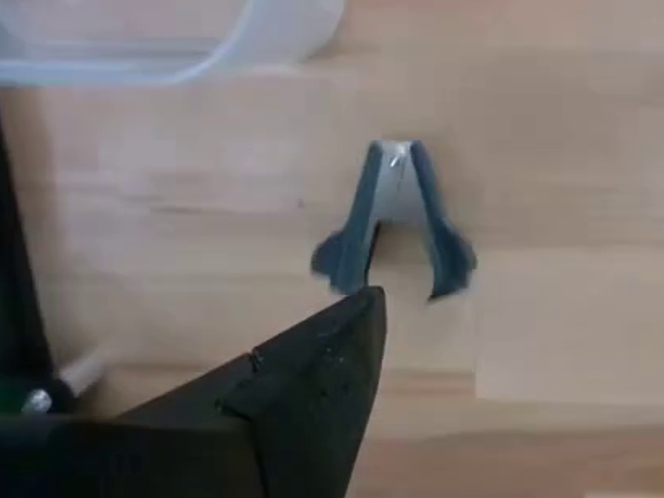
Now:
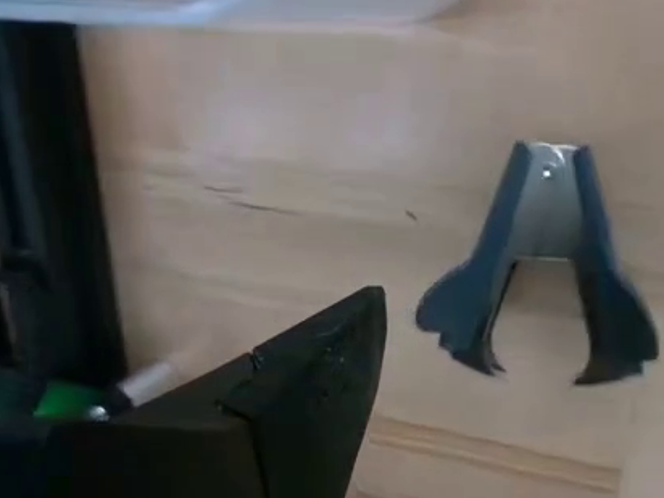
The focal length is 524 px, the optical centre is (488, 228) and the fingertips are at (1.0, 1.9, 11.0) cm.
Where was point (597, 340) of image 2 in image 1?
[438, 269]
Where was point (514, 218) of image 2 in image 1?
[375, 195]
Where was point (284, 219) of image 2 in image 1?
[194, 218]
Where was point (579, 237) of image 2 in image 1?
[420, 203]
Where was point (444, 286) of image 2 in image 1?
[329, 244]
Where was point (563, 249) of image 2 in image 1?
[409, 211]
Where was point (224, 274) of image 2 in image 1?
[144, 270]
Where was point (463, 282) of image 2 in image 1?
[343, 240]
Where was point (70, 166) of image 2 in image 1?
out of view
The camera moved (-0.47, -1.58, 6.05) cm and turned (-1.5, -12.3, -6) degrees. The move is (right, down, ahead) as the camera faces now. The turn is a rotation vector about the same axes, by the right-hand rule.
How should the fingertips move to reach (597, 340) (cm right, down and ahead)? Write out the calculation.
Same point in image 1: (438, 269)
Lens distortion: small
With the camera's turn undone = (438, 269) rotated by (1.5, 12.3, 6) degrees = (547, 256)
Parallax in y = 256 − 340 = -84 px
Pixels from centre = 256 − 228 = 28 px
Depth = (focal length × move down − pixels from centre × move ahead) ÷ parallax = (524 × (-1.58) − 28 × 6.05) ÷ (-84) = (-827.92 − 169.4) ÷ (-84) = -997.32 ÷ (-84) = 11.9 cm
Right of the camera = (x − centre x) × depth ÷ focal length = (597 − 488) × 11.9 ÷ 524 = 2.5 cm
Down from the camera = (y − centre y) × depth ÷ focal length = (340 − 228) × 11.9 ÷ 524 = 2.5 cm
From the fingertips = (right, down, depth) − fingertips = (2.5, 2.5, 11.9) − (1.0, 1.9, 11.0) = (1.5, 0.6, 0.9) cm
If I closed now, would that point be between the fingertips? maybe
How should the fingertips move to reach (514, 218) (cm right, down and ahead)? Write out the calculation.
Same point in image 1: (375, 195)
Lens distortion: small
With the camera's turn undone = (375, 195) rotated by (1.5, 12.3, 6) degrees = (494, 176)
Parallax in y = 176 − 218 = -42 px
Pixels from centre = 176 − 228 = -52 px
Depth = (focal length × move down − pixels from centre × move ahead) ÷ parallax = (524 × (-1.58) − (-52) × 6.05) ÷ (-42) = (-827.92 − (-314.6)) ÷ (-42) = -513.32 ÷ (-42) = 12.2 cm
Right of the camera = (x − centre x) × depth ÷ focal length = (514 − 488) × 12.2 ÷ 524 = 0.6 cm
Down from the camera = (y − centre y) × depth ÷ focal length = (218 − 228) × 12.2 ÷ 524 = -0.2 cm
From the fingertips = (right, down, depth) − fingertips = (0.6, -0.2, 12.2) − (1.0, 1.9, 11.0) = (-0.4, -2.1, 1.2) cm
If I closed now, would that point be between the fingertips? no
